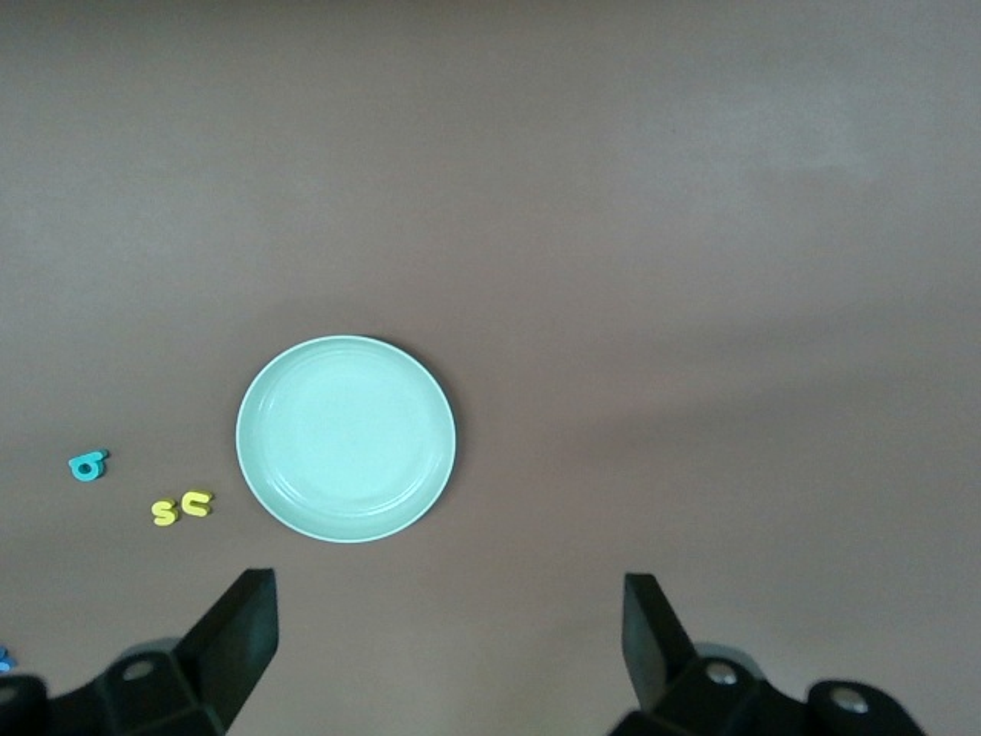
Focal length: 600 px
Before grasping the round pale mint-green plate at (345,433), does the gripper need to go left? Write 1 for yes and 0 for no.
1
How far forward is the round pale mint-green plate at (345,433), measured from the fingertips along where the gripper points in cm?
Approx. 39.8cm.
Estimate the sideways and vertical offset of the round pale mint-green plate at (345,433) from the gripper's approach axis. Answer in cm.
12.6cm left, 4.6cm down.
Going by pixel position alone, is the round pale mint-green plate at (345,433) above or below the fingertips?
Above.
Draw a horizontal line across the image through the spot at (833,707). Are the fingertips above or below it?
Above.
